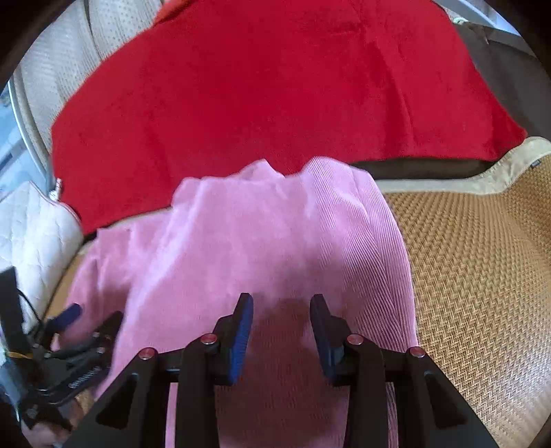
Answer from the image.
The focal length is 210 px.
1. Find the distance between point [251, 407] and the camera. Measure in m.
0.091
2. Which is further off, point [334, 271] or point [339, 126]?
point [339, 126]
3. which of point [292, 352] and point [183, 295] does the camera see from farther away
point [183, 295]
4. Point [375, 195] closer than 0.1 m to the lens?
No
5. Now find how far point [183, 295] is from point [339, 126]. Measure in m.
0.245
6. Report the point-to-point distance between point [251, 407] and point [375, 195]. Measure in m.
0.157
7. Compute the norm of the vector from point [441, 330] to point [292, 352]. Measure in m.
0.131
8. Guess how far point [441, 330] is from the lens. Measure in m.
0.127
